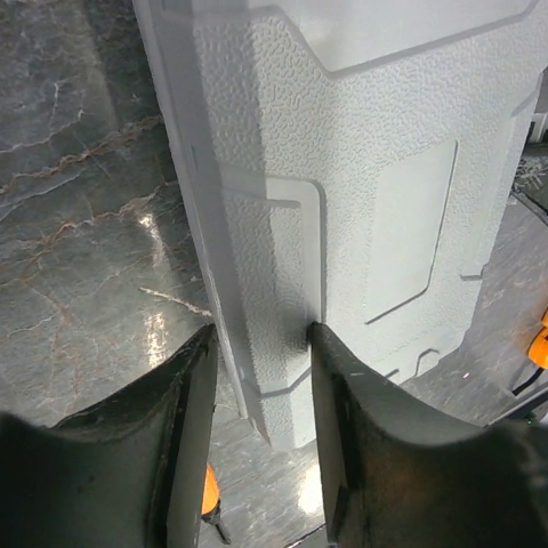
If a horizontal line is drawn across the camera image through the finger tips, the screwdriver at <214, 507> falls below it.
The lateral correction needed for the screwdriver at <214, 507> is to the left.
